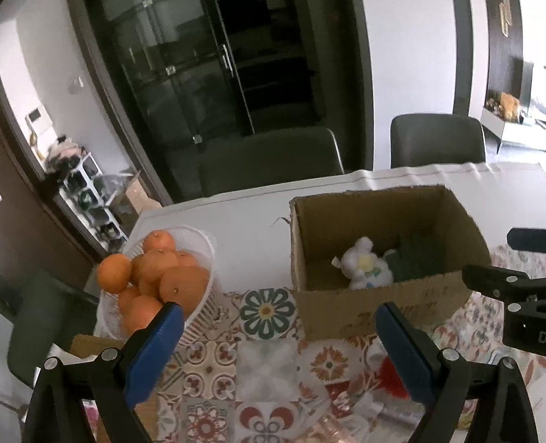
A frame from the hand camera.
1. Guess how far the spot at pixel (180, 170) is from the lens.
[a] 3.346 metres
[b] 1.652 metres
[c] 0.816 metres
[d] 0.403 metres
[b] 1.652 metres
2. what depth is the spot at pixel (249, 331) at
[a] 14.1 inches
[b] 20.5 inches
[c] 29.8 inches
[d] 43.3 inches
[a] 14.1 inches
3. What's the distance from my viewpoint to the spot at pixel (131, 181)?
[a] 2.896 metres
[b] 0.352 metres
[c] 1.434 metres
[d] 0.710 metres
[c] 1.434 metres
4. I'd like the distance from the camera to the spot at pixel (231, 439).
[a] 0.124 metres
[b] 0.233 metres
[b] 0.233 metres
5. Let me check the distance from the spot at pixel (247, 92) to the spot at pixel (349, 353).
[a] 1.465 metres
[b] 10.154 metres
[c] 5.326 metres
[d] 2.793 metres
[a] 1.465 metres
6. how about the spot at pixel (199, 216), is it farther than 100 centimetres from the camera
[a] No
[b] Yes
[a] No
